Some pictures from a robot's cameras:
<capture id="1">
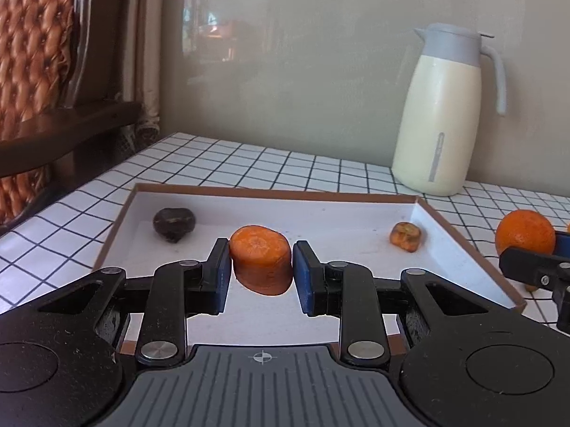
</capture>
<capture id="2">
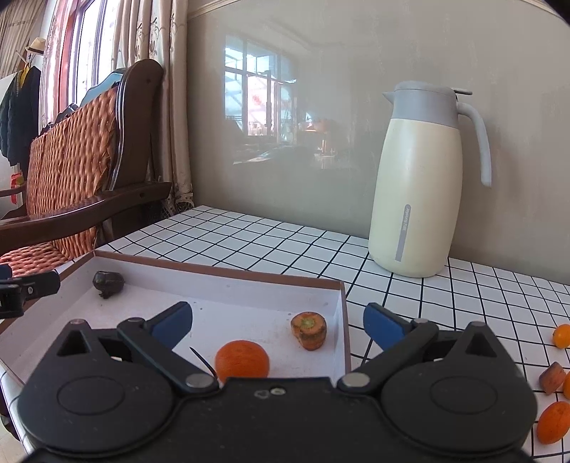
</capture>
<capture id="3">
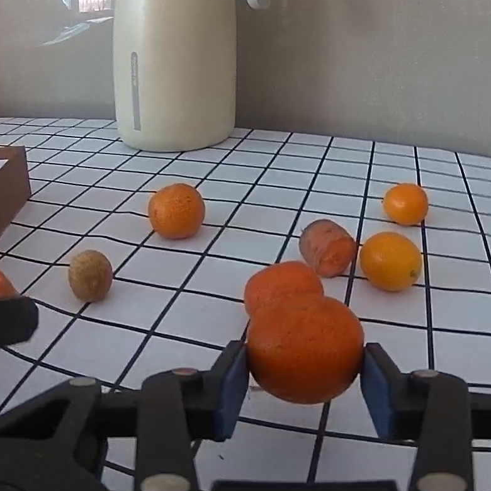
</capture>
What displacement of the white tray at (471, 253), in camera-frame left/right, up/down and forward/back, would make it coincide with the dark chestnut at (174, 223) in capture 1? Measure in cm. 28.8 centimeters to the left; 2.9 centimeters up; 3.8 centimeters forward
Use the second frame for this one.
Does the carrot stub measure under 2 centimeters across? no
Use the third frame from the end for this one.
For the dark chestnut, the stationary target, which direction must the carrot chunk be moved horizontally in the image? left
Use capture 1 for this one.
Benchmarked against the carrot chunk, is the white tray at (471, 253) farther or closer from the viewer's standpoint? farther
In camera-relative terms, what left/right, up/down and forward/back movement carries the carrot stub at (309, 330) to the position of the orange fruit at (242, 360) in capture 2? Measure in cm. 5.4 centimeters to the left; 0.8 centimeters down; 4.7 centimeters back
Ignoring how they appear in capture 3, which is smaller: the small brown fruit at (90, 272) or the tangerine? the small brown fruit
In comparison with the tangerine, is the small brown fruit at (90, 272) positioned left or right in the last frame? left
